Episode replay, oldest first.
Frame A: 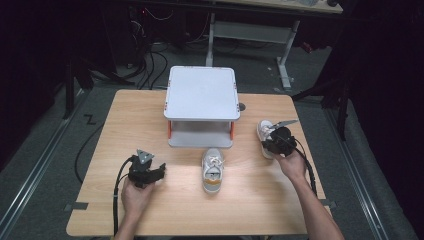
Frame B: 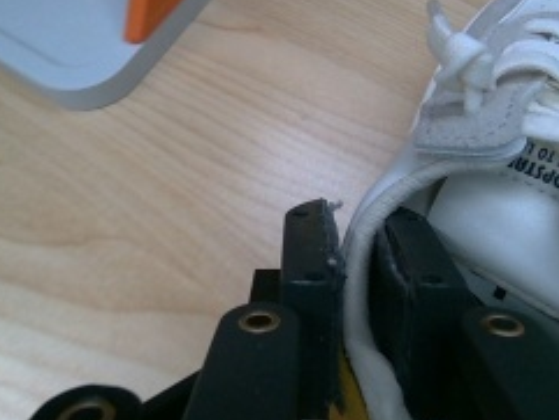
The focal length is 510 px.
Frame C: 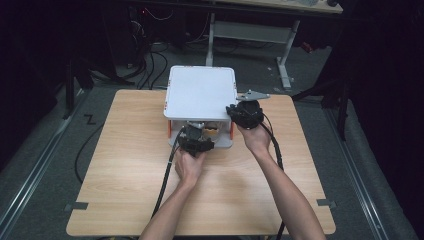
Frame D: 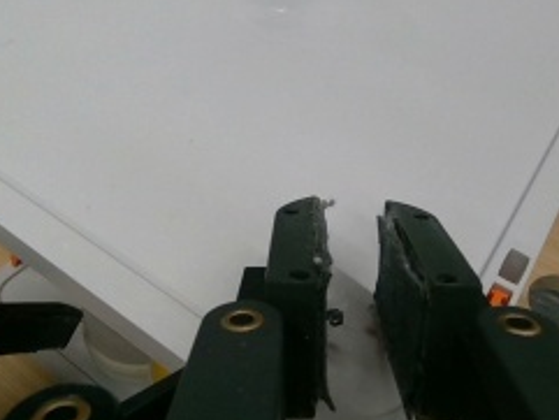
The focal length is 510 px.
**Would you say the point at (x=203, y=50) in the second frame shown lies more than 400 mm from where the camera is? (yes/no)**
No.

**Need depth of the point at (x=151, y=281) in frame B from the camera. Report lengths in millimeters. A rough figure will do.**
165

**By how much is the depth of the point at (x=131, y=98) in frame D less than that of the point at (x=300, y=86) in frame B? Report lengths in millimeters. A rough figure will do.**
29

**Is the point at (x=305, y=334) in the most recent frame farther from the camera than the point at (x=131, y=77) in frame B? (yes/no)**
No.

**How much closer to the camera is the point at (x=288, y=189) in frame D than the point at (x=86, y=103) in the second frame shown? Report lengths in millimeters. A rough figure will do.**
45

